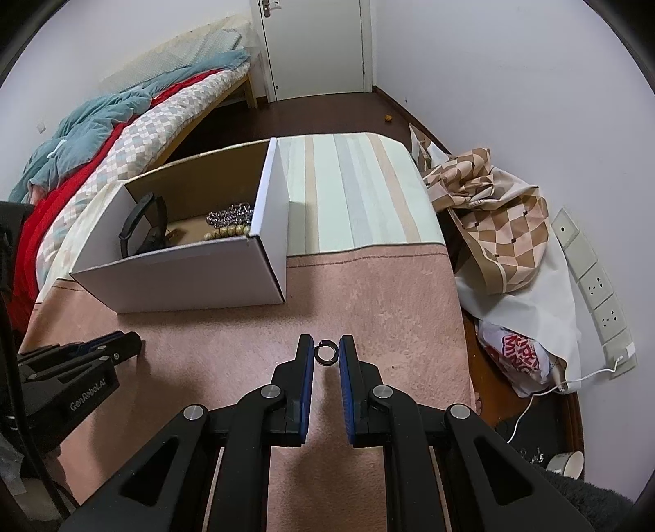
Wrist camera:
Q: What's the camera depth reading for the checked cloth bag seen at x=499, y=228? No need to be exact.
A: 508 millimeters.
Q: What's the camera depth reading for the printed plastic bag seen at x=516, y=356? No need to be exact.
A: 385 millimeters.
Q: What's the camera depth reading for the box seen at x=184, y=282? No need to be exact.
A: 148 millimeters.
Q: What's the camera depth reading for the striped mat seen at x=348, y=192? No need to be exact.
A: 241 millimeters.
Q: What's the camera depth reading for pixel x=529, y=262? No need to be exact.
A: 415 millimeters.
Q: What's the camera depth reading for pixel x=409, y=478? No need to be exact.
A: 41 millimeters.
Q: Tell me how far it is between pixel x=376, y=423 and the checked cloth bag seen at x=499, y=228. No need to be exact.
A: 627 millimeters.
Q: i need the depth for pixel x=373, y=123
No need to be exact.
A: 1340 millimeters.
